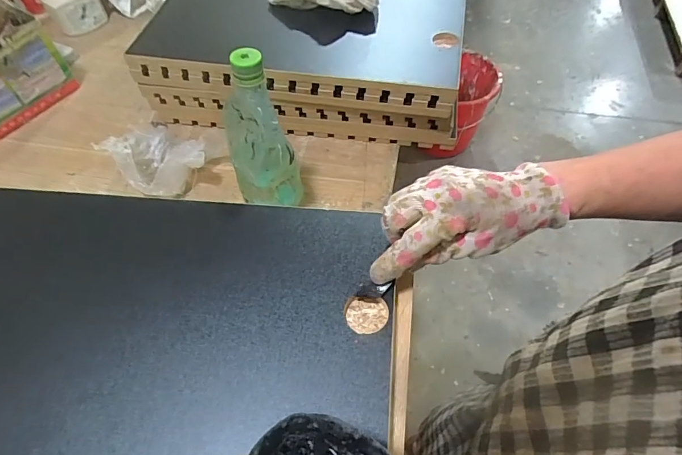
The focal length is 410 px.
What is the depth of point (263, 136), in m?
0.417
